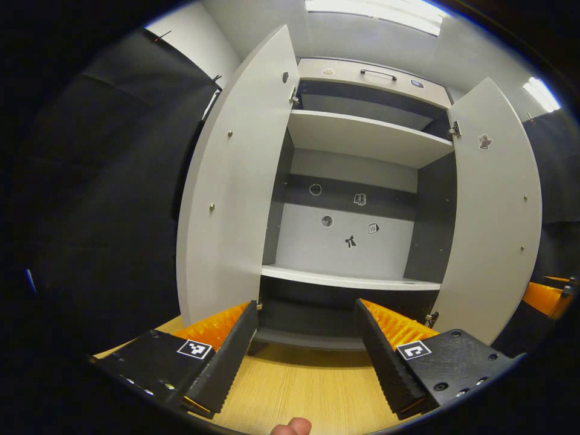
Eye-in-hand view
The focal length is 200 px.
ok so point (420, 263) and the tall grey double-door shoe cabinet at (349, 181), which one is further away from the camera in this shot The tall grey double-door shoe cabinet at (349, 181).
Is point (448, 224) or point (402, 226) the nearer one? Point (448, 224).
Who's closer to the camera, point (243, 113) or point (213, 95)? Point (243, 113).
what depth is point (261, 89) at 22.4 centimeters.
